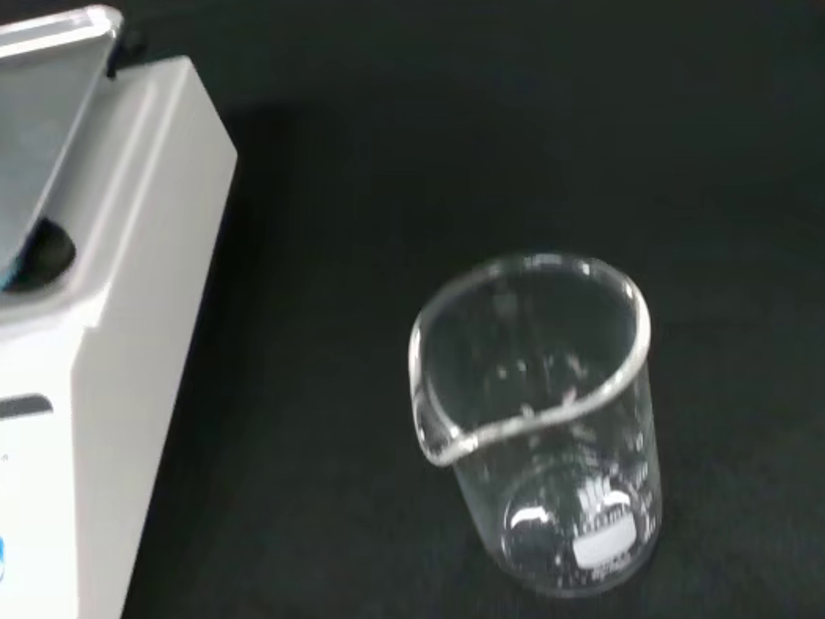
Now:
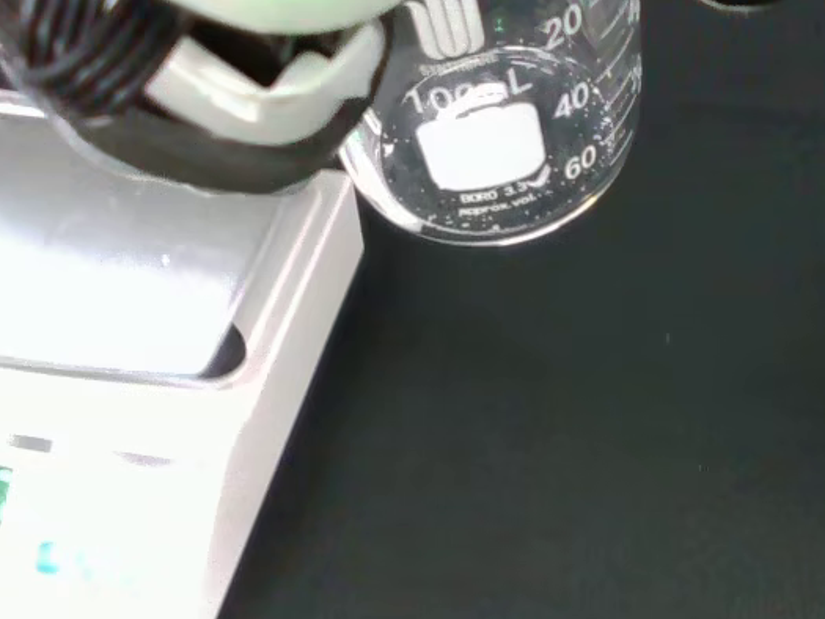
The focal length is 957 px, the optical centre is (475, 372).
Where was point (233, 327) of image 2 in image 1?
[46, 224]
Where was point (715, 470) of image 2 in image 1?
[732, 238]
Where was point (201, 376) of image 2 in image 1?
[11, 288]
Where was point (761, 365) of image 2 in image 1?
[748, 114]
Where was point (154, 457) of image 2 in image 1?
out of view
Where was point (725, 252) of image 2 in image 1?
[663, 21]
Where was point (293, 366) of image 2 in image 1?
[156, 272]
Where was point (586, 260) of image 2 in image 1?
[502, 80]
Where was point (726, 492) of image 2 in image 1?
[755, 256]
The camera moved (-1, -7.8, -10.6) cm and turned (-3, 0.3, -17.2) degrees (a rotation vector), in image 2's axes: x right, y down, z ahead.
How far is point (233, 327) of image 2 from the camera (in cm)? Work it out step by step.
Same point in image 1: (46, 224)
Lens distortion: small
Corrected for the turn = (46, 224) rotated by (3, -0.3, 17.2) degrees = (106, 49)
Shift in y = 49 - 327 = -278 px
Pixels from centre = 49 - 372 = -323 px
Depth = (focal length * move down - pixels from centre * move ahead) / shift = (957 * (-7.8) - (-323) * (-10.6)) / (-278) = (-7464.6 - 3423.8) / (-278) = -10888.4 / (-278) = 39.2 cm
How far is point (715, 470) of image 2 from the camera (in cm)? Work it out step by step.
Same point in image 1: (732, 238)
Lens distortion: small
Corrected for the turn = (732, 238) rotated by (3, -0.3, 17.2) degrees = (764, 270)
Shift in y = 270 - 470 = -200 px
Pixels from centre = 270 - 372 = -102 px
Depth = (focal length * move down - pixels from centre * move ahead) / shift = (957 * (-7.8) - (-102) * (-10.6)) / (-200) = (-7464.6 - 1081.2) / (-200) = -8545.8 / (-200) = 42.7 cm
